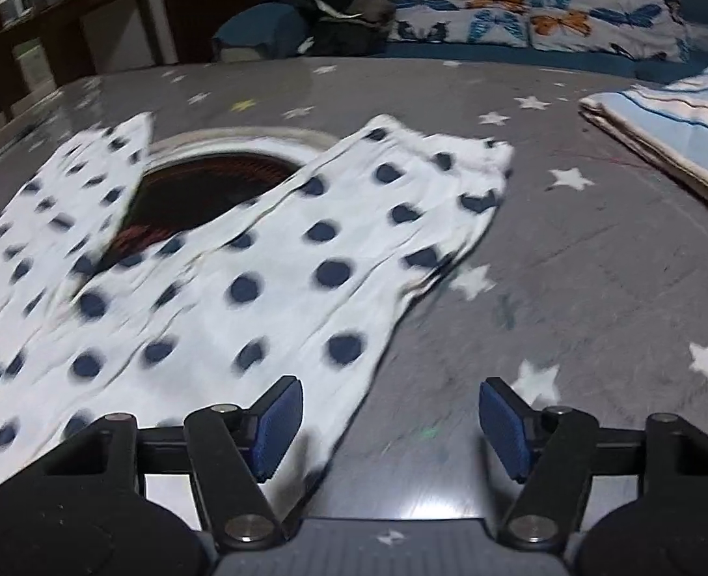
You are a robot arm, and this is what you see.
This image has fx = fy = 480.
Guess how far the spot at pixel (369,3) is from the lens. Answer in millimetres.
I'd say 1419 millimetres.
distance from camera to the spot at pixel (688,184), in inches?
Estimated at 10.4 inches.
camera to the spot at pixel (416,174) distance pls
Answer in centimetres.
It's about 31.6 centimetres away.
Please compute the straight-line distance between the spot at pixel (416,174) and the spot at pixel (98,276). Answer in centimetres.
About 22.1 centimetres apart.
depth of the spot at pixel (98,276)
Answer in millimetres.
Its depth is about 283 millimetres.
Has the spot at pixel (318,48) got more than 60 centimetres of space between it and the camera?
yep
